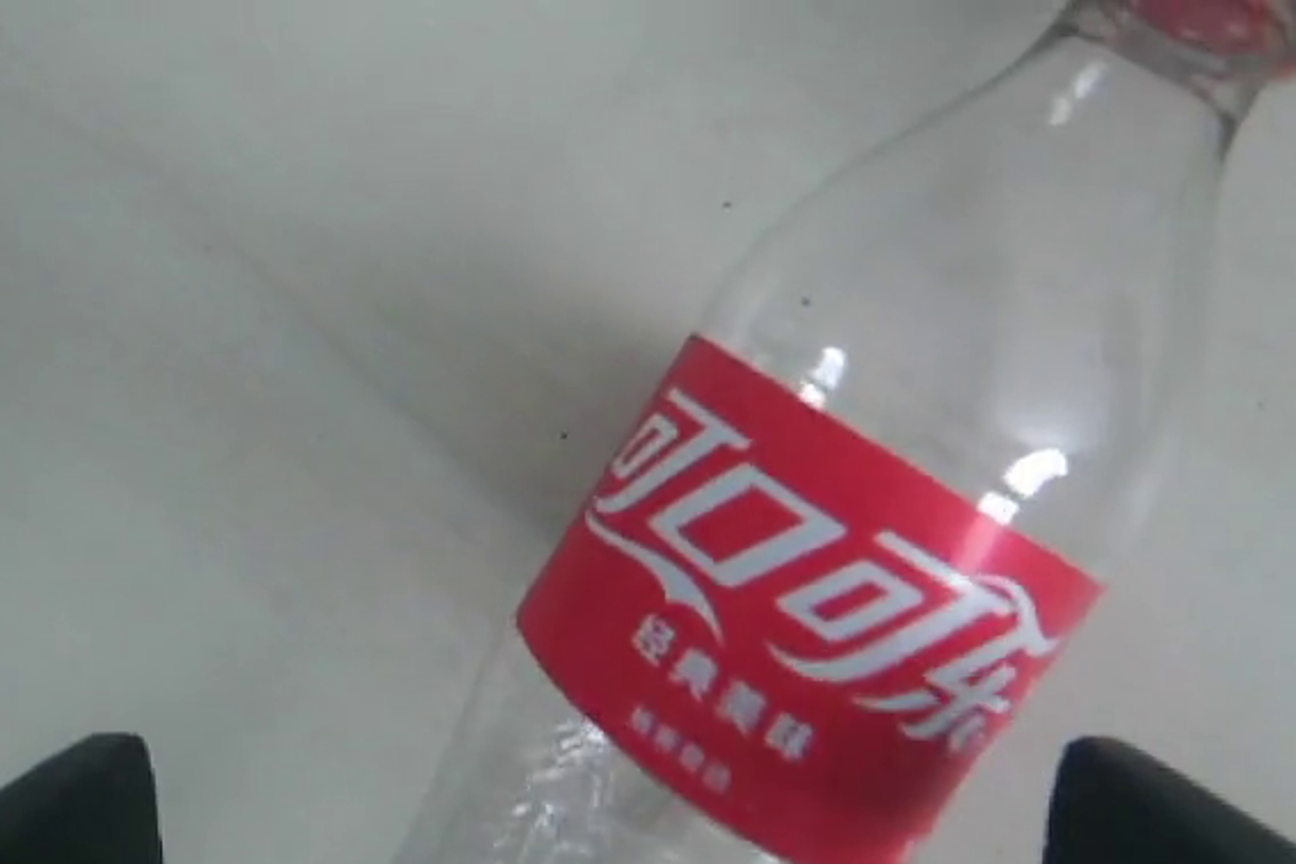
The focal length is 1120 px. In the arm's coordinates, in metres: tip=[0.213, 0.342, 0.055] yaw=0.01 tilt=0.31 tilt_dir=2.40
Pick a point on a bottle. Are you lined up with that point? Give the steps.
Bottle: at (881, 485)
Where the gripper would land: (633, 781)
Gap right in the picture ≈ 0.025 m
Gap up in the picture ≈ 0.036 m
Picture right, in the arm's axes = (cos(yaw), sin(yaw)) = (cos(0.01), sin(0.01)) = (1.000, 0.010)
Picture up, in the arm's axes = (-sin(yaw), cos(yaw)) = (-0.010, 1.000)
Move = gap right × picture right + gap up × picture up = 0.025 × (1.000, 0.010) + 0.036 × (-0.010, 1.000) = (0.025, 0.036) m
Goal = tip + move = (0.213, 0.342) + (0.025, 0.036) = (0.238, 0.378) m
Distance to move = √(0.025² + 0.036²) = 0.044 m
Lined up (within 0.02 m)? 0.044 ≥ 0.02, so no
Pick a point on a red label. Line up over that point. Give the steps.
Red label: at (794, 627)
Where the gripper would land: (633, 781)
Gap right in the picture ≈ 0.017 m
Gap up in the picture ≈ 0.020 m
Picture right, in the arm's axes = (cos(yaw), sin(yaw)) = (cos(0.01), sin(0.01)) = (1.000, 0.010)
Picture up, in the arm's axes = (-sin(yaw), cos(yaw)) = (-0.010, 1.000)
Move = gap right × picture right + gap up × picture up = 0.017 × (1.000, 0.010) + 0.020 × (-0.010, 1.000) = (0.017, 0.020) m
Goal = tip + move = (0.213, 0.342) + (0.017, 0.020) = (0.230, 0.362) m
Distance to move = √(0.017² + 0.020²) = 0.026 m
Lined up to begin with (within 0.02 m)? 0.026 ≥ 0.02, so no
